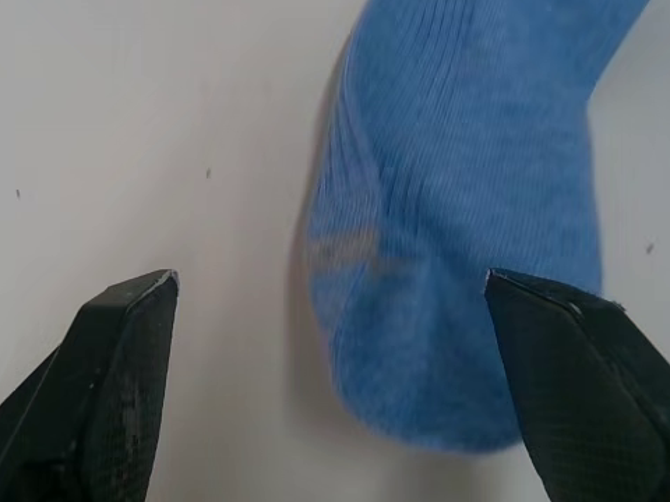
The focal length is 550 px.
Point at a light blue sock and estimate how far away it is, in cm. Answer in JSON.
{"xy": [504, 3], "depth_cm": 14.7}
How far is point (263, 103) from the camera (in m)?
0.14
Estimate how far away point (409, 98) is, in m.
0.14
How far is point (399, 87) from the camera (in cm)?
13.8
